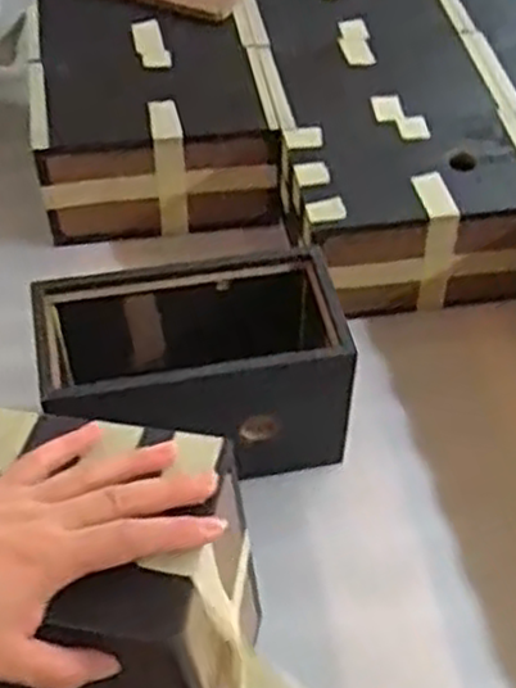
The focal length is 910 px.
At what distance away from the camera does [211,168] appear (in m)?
0.86

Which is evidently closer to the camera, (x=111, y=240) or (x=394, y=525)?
(x=394, y=525)

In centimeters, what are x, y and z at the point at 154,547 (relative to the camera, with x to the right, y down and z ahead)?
(-4.8, 9.5, 41.8)

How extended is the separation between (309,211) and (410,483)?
0.785 ft

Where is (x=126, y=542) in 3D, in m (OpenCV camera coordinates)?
(-0.060, 0.092, 0.415)

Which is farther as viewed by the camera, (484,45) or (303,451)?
(484,45)

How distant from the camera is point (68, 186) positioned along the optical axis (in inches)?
33.51

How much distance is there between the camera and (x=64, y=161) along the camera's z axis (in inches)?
32.84

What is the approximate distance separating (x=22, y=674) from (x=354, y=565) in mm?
335

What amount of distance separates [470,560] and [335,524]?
0.361 feet

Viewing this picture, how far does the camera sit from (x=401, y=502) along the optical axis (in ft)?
2.35

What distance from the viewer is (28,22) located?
3.290 ft

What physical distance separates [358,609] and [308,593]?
0.04m

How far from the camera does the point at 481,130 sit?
0.84 m

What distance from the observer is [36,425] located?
0.48 meters

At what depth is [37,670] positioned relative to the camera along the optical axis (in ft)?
1.32

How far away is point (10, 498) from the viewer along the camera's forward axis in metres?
0.43

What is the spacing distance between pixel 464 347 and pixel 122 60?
17.13 inches

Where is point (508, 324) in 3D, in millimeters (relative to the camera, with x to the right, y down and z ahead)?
(228, -17, 823)

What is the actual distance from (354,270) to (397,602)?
11.17 inches
